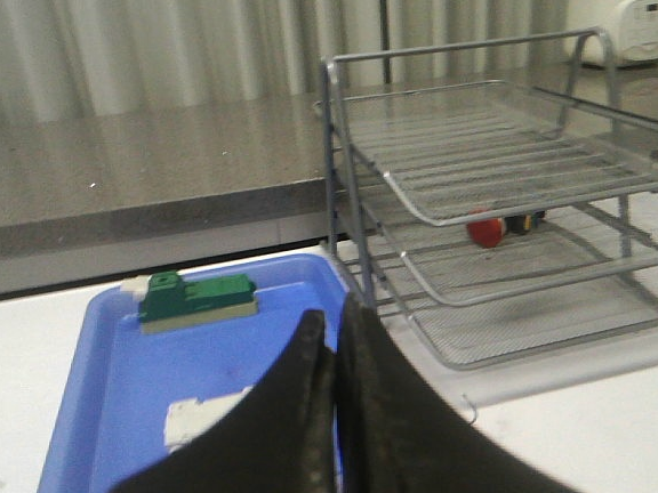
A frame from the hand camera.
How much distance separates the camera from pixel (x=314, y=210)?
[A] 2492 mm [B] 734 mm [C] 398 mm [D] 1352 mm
B

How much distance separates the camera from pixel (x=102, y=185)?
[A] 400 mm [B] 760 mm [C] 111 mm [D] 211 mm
B

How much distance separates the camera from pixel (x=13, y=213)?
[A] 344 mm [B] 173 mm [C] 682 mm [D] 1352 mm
C

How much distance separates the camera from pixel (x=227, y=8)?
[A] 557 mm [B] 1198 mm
B

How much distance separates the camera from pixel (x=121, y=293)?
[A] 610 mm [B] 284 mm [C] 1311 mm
A

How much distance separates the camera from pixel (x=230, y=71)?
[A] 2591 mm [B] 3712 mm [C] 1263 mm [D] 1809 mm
C

